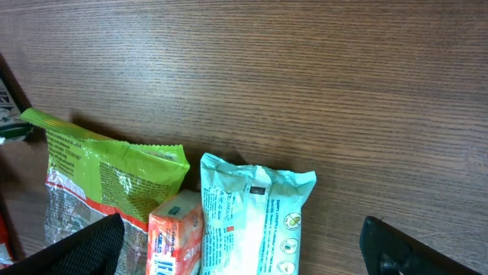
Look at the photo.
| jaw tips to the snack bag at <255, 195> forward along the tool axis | 2.3 in. |
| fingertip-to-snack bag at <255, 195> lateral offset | Right 0.3 in. |
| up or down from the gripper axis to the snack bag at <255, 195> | Down. |
